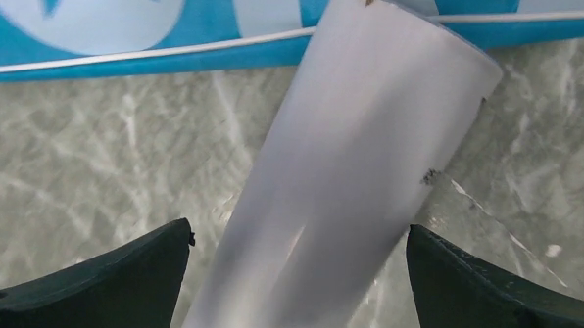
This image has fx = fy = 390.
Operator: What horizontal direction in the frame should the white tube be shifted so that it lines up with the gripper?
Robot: left
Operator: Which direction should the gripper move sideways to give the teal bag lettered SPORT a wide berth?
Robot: right
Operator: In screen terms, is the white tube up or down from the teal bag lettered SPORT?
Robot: down
